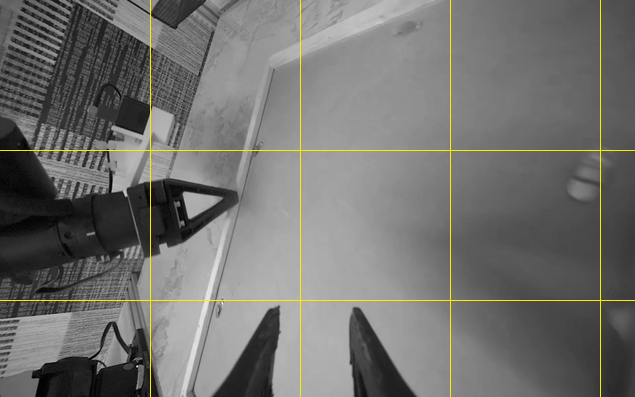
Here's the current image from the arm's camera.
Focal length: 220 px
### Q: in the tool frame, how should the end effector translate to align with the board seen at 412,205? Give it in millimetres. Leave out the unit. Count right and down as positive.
72, -10

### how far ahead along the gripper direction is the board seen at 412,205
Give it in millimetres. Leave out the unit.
76

